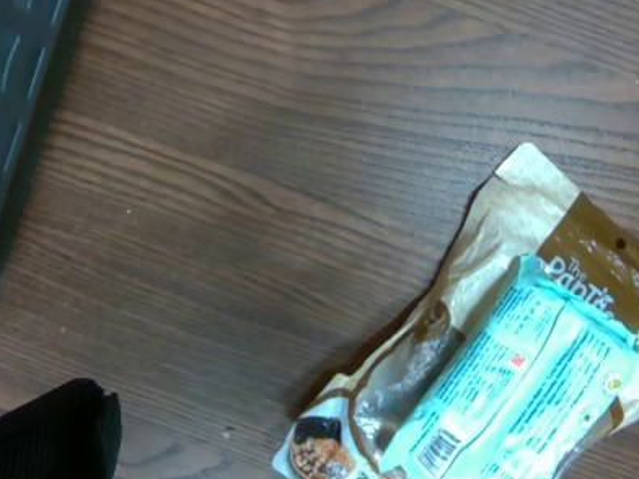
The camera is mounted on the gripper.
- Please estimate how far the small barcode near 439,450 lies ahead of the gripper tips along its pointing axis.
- about 111 millimetres
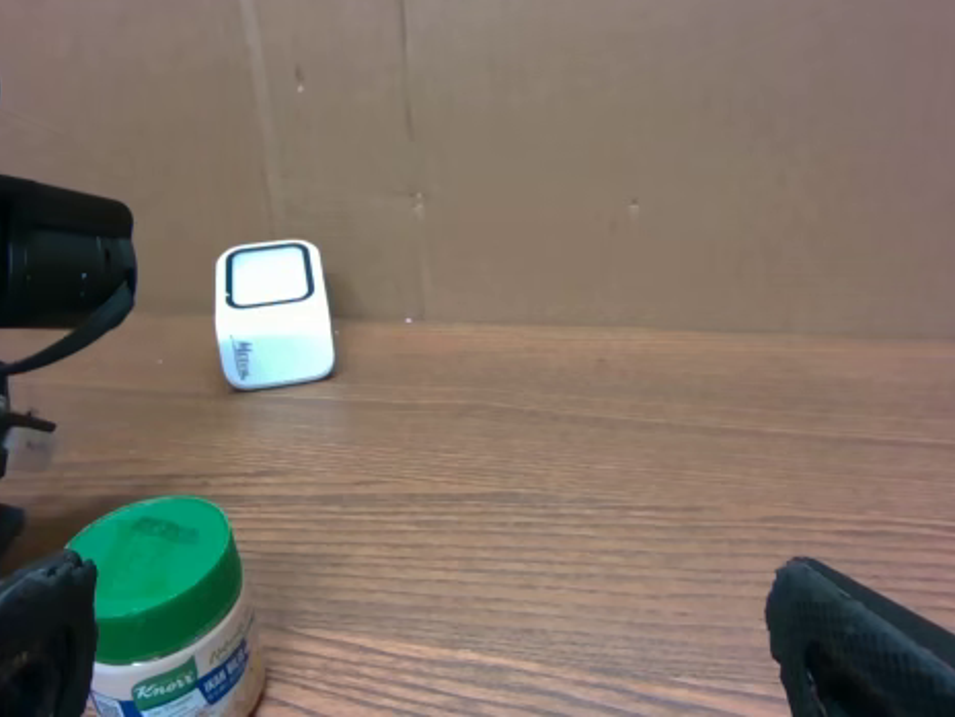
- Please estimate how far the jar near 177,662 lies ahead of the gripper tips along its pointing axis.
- about 99 millimetres
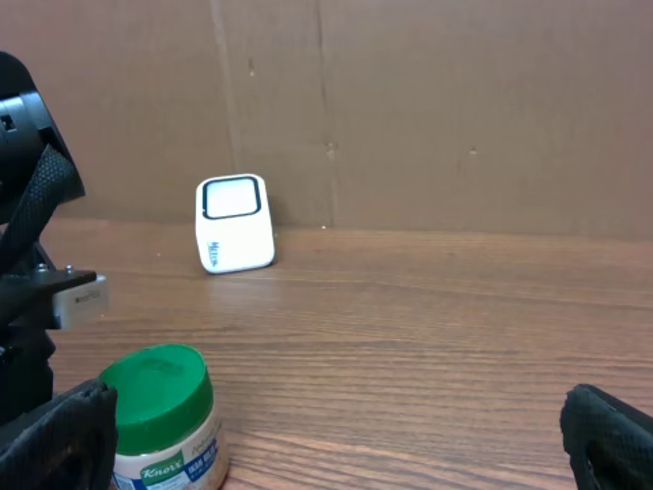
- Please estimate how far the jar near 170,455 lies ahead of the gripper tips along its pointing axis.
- about 99 millimetres
